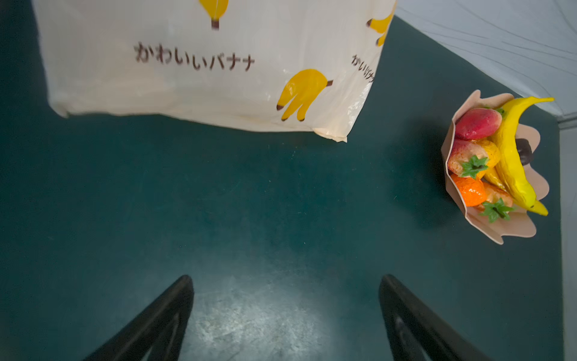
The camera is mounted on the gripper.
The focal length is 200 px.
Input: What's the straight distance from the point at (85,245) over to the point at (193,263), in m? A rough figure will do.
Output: 0.11 meters
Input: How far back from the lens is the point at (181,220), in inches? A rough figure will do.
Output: 10 inches
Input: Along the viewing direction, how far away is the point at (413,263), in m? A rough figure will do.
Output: 0.35 meters
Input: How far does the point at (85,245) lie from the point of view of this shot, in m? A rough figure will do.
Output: 0.22 meters
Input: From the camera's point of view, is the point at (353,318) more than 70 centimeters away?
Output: no
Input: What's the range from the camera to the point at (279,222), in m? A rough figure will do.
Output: 0.28 meters
